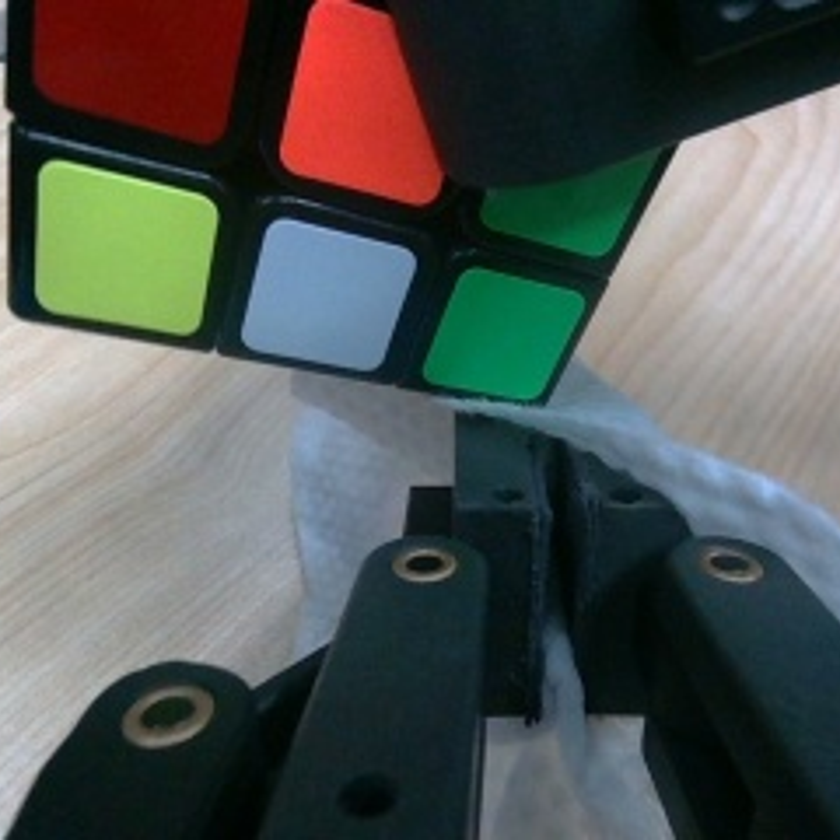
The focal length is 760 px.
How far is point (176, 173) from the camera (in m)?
0.064
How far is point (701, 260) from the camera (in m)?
0.268
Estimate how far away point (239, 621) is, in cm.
16.9
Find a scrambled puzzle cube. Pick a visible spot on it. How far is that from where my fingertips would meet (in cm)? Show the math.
Where the fingertips would meet: pixel (527, 471), depth ≈ 11.4 cm
Scrambled puzzle cube: pixel (243, 218), depth ≈ 6.8 cm
Forward = object depth - fingertip depth = 6.8 - 11.4 = -4.6 cm
Right of the fingertips ≈ -2.9 cm
Down from the fingertips ≈ -2.5 cm
Distance = sqrt(forward^2 + right^2 + down^2) = sqrt((-4.6)^2 + (-2.9)^2 + (-2.5)^2) = 6.0 cm
